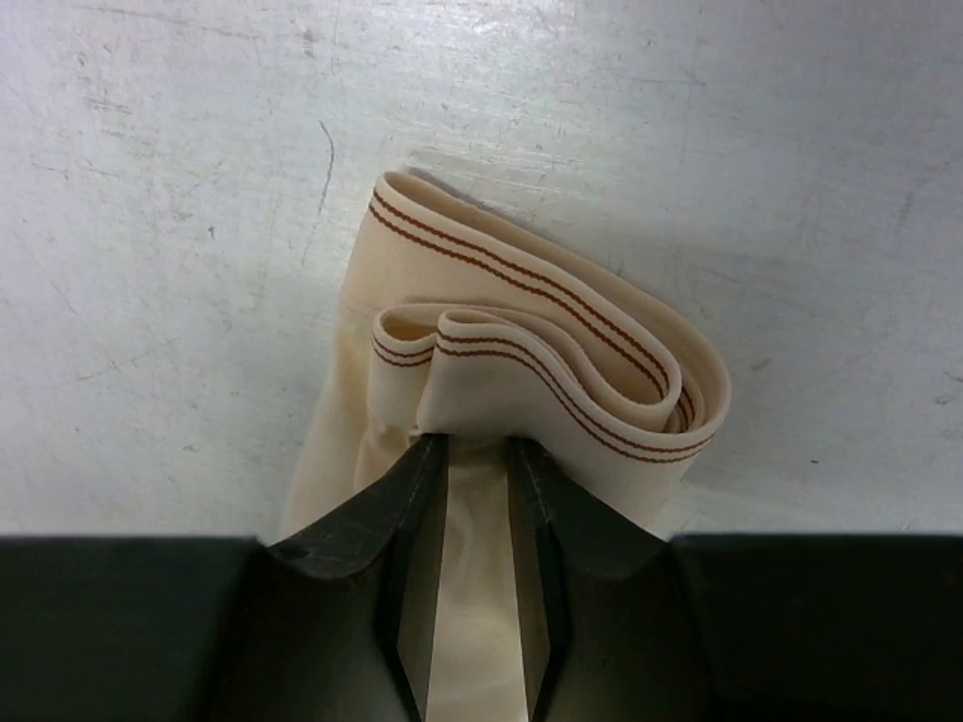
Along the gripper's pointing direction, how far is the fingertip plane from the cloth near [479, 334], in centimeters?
Approximately 0.6 cm.
